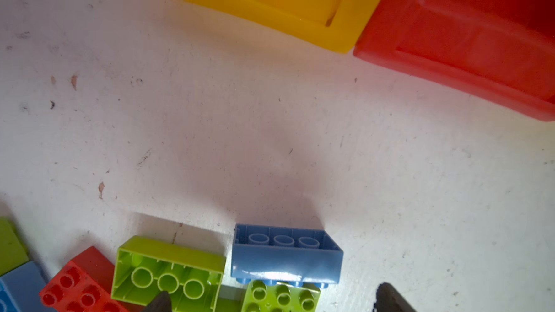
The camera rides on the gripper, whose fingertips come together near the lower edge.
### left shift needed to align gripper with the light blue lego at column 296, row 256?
No.

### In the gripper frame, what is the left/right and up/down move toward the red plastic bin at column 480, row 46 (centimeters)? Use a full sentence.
In the gripper's own frame, pointing the fingers straight at the red plastic bin at column 480, row 46 calls for a shift of 10.4 cm to the right and 9.7 cm up.

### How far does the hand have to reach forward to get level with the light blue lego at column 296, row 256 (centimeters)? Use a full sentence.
The light blue lego at column 296, row 256 lies ahead of the gripper tips, along the gripper axis, by 2.8 cm.

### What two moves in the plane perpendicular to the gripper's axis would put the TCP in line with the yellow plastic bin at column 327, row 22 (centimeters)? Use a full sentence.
The sideways and vertical offset from the gripper's axis to the yellow plastic bin at column 327, row 22 is 3.5 cm to the right and 10.7 cm up.

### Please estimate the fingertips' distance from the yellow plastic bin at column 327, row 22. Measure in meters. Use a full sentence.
The distance separating the yellow plastic bin at column 327, row 22 from the fingertips is 0.126 m.

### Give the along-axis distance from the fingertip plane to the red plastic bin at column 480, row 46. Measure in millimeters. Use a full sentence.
The remaining forward travel before the fingers are even with the red plastic bin at column 480, row 46 is 49 mm.

